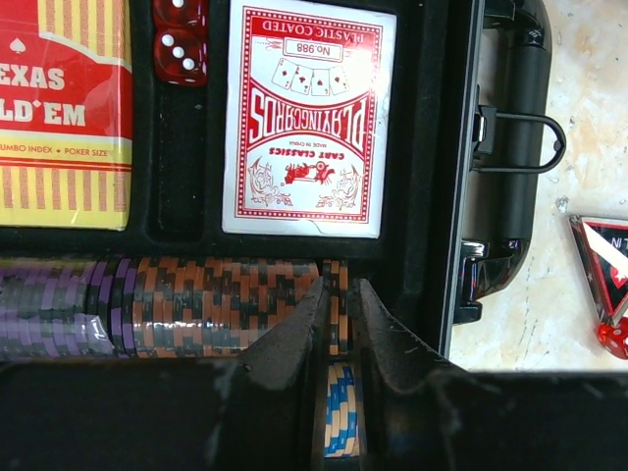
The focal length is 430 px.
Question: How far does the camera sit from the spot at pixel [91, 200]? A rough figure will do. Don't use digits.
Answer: sixteen centimetres

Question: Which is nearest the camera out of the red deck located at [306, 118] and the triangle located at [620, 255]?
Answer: the red deck

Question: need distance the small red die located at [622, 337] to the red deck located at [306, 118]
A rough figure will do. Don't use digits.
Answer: twenty-one centimetres

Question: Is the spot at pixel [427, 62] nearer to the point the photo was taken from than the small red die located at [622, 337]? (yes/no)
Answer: yes

